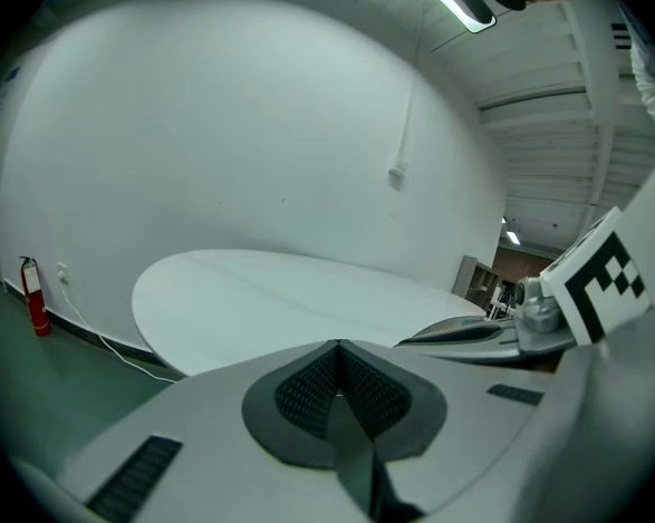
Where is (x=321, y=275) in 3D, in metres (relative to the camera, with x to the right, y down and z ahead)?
(-0.018, 0.047, 0.543)

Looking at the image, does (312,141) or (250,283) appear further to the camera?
(312,141)

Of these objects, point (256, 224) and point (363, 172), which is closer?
point (256, 224)

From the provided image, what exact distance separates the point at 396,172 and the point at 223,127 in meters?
0.857

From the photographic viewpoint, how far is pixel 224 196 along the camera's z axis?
60.6 centimetres

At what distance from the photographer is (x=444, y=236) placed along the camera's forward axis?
1096mm

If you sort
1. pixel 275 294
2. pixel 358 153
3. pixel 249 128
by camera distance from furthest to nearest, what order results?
pixel 358 153, pixel 249 128, pixel 275 294

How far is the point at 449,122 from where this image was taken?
87.1 cm

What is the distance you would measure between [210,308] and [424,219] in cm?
116.2

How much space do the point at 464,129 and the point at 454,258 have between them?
1.132 metres

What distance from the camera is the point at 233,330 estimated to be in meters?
0.189

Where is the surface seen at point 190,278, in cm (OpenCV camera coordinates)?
(-25.9, 3.2, 27.0)

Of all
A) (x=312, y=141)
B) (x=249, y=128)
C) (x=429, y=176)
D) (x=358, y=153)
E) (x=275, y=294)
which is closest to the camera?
(x=275, y=294)

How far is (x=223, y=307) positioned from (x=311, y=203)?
61.1 centimetres

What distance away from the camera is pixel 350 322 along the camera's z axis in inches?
11.57

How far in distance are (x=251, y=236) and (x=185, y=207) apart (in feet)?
1.006

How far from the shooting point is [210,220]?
0.609m

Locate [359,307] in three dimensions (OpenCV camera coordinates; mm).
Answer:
(73, 105, 371)

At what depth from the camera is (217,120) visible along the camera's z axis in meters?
0.504

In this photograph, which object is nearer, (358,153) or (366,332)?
(366,332)

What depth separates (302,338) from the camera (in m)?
0.217

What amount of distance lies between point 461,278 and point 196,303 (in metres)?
1.724

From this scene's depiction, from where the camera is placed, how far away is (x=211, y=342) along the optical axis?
0.156 metres
